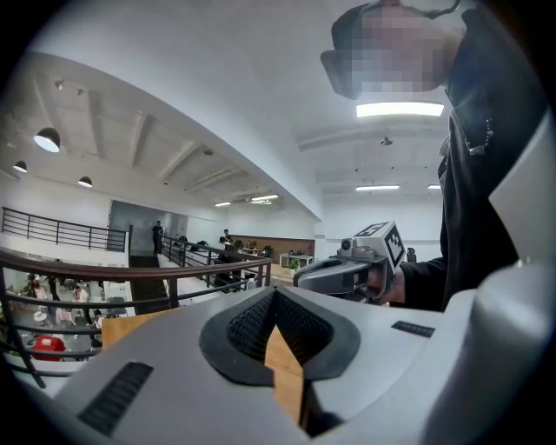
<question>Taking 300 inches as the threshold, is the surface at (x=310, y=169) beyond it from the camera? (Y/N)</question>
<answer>N</answer>
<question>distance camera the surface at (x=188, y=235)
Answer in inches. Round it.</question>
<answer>About 191 inches from the camera.</answer>
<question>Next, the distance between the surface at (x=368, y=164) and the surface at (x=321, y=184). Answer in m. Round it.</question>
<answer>It comes to 1.55 metres.</answer>
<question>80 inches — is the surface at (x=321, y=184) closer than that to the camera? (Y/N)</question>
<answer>N</answer>
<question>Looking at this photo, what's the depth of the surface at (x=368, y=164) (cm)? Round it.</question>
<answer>Close to 287 centimetres.</answer>
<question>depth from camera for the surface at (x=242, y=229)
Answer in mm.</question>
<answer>Roughly 6114 millimetres from the viewpoint.</answer>
